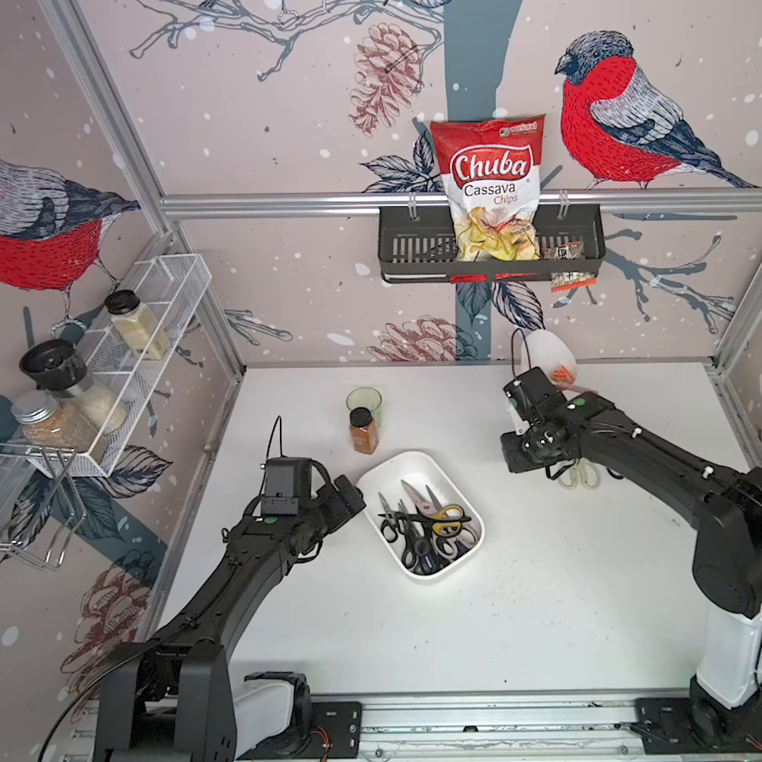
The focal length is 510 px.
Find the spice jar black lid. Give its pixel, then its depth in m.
(135, 321), 0.744 m
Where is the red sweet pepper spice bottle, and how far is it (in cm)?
(364, 430), 101.7 cm
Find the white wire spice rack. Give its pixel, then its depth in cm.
(125, 361), 80.6 cm
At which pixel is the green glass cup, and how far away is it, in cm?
(361, 397), 109.7 cm
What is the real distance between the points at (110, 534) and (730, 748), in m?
1.00
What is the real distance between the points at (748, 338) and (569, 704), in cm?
89.3
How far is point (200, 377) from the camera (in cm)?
113.8
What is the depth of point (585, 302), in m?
1.18
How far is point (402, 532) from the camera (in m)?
0.94
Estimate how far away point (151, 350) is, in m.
0.77
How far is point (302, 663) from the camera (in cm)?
81.2
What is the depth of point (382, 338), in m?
1.23
